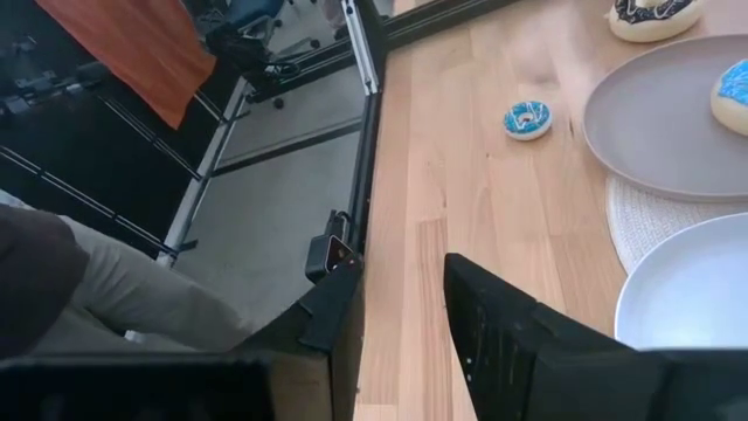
### From this photo, how wide is the small blue-iced donut seen at (528,118) (cm)?
4.8 cm.

### Between the grey plate seen at (658,139) and the small blue-iced donut seen at (528,118), which is at greater depth?
The small blue-iced donut.

### What's the length of the vector from the small blue-iced donut seen at (528,118) to the grey plate seen at (658,139) (cm)?
11.9 cm.

